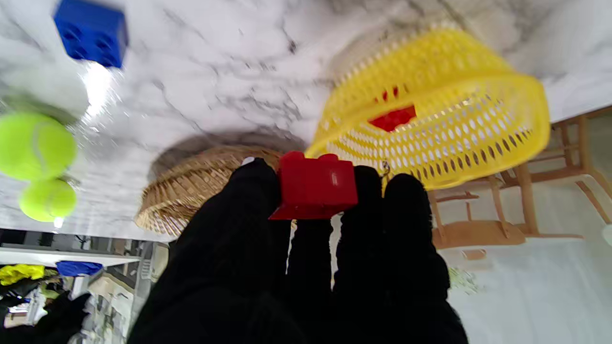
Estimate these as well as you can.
1. Measure the straight-line distance from the point at (511, 149) to the red block seen at (312, 184). Tell me briefly.
Best guess: 211 millimetres.
2. camera distance: the red block seen at (312, 184) less than the point at (310, 50)? Reply YES or NO.
YES
3. Out of the point at (464, 134) and the point at (315, 50), which is closer in? Tell me briefly.
The point at (315, 50) is nearer.
4. Guess how far the point at (529, 49) is from the lens. Tell me briefly.
197 millimetres or so.
